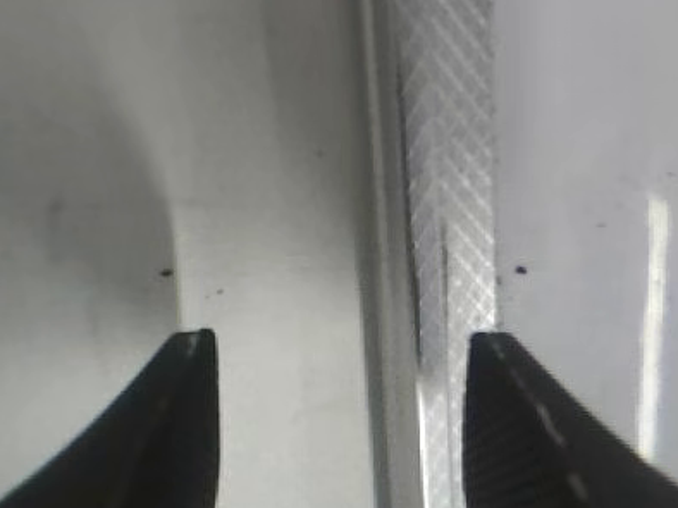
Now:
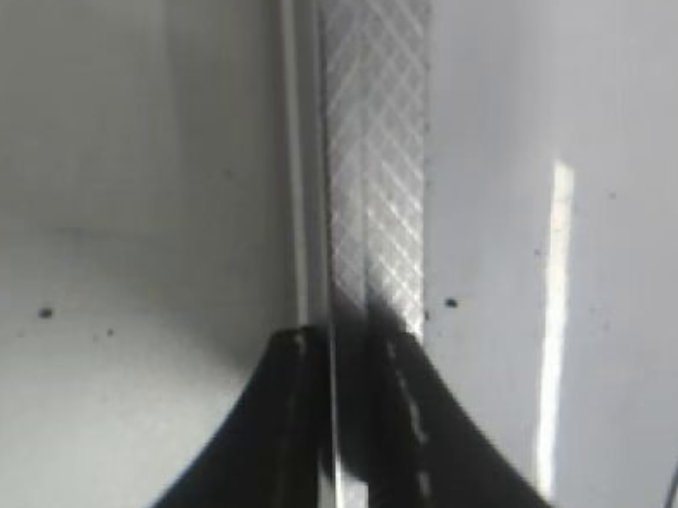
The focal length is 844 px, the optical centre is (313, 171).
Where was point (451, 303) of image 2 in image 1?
[521, 270]
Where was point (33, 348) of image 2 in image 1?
[155, 305]
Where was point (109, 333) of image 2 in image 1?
[217, 294]
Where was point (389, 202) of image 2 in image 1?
[461, 175]
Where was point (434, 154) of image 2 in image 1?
[501, 135]
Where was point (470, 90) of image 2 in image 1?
[532, 77]
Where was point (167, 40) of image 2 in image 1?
[266, 38]
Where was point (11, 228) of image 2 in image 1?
[137, 199]
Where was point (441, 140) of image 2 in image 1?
[507, 123]
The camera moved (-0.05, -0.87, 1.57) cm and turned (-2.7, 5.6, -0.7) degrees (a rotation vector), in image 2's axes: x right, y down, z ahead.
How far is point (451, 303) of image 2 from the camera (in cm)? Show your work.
Match in image 1: (521, 270)
Lens distortion: small
With the camera's turn undone = (521, 270) rotated by (2.7, -5.6, 0.7) degrees = (434, 230)
Shift in y = 230 - 303 = -73 px
Pixels from centre = 230 - 171 = 59 px
Depth = (focal length * move down - pixels from centre * move ahead) / shift = (844 * (-0.87) - 59 * 1.57) / (-73) = (-734.28 - 92.63) / (-73) = -826.91 / (-73) = 11.3 cm
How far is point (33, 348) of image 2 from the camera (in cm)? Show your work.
Match in image 1: (155, 305)
Lens distortion: small
With the camera's turn undone = (155, 305) rotated by (2.7, -5.6, 0.7) degrees = (68, 265)
Shift in y = 265 - 348 = -83 px
Pixels from centre = 265 - 171 = 94 px
Depth = (focal length * move down - pixels from centre * move ahead) / shift = (844 * (-0.87) - 94 * 1.57) / (-83) = (-734.28 - 147.58) / (-83) = -881.86 / (-83) = 10.6 cm
